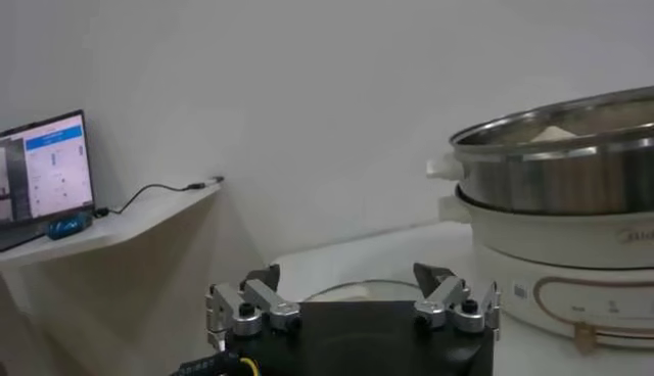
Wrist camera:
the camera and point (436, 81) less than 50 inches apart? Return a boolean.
true
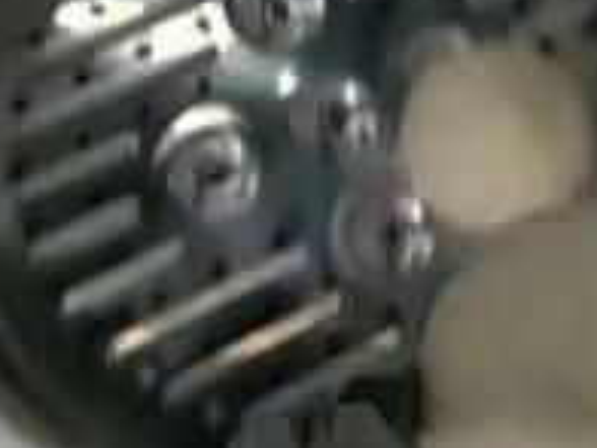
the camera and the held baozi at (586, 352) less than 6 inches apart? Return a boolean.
false
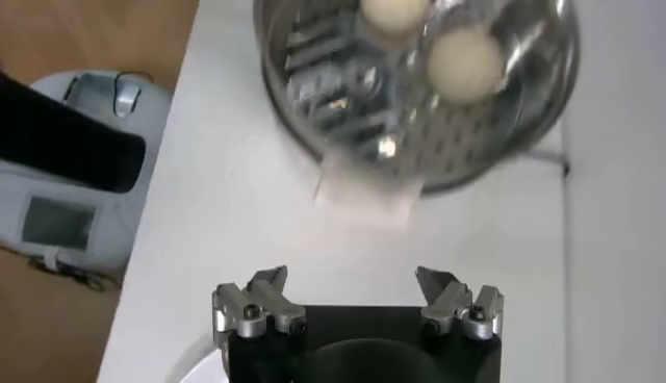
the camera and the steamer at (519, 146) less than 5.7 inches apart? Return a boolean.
false
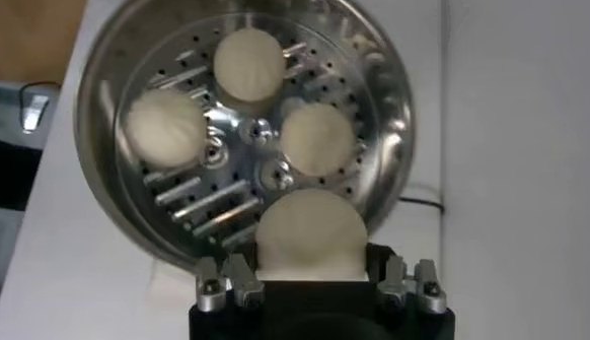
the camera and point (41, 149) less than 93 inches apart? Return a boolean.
true
